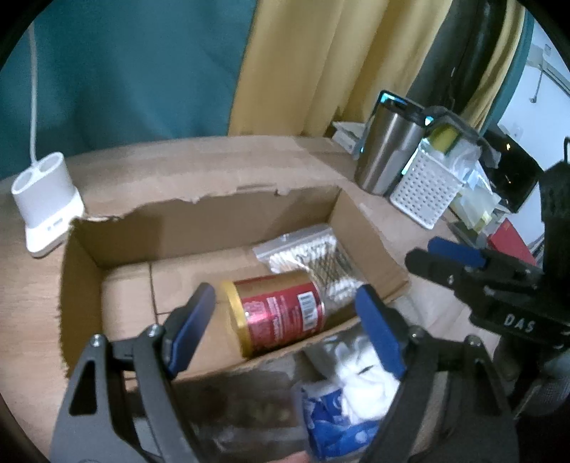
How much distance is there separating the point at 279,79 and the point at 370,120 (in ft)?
0.67

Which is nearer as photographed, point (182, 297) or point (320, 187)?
point (182, 297)

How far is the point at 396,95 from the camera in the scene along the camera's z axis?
36.1 cm

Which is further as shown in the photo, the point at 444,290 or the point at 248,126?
the point at 248,126

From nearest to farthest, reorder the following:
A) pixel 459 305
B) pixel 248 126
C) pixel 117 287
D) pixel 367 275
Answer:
pixel 117 287 → pixel 367 275 → pixel 459 305 → pixel 248 126

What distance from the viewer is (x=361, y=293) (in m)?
0.10

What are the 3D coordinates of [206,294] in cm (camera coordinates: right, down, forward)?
(-3.9, 3.2, 10.1)

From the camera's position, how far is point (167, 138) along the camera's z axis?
1.116 feet

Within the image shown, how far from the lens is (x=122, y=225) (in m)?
0.14

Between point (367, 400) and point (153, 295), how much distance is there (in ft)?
0.60

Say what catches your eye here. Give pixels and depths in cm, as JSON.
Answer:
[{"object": "white-and-blue crumpled packet", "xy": [342, 410], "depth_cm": 11.8}, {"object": "open brown cardboard box", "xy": [171, 228], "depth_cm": 16.2}, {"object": "red-and-gold cylindrical can", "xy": [276, 315], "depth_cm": 12.6}]

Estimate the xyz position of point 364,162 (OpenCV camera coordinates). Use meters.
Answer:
(0.137, -0.117, 0.341)

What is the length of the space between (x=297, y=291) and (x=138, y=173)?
28.6cm

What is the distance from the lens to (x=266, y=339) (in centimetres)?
12.2

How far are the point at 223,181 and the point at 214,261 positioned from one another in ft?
0.46

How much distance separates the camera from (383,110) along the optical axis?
26.9cm

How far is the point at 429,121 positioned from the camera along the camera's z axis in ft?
0.92

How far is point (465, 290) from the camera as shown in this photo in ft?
0.30
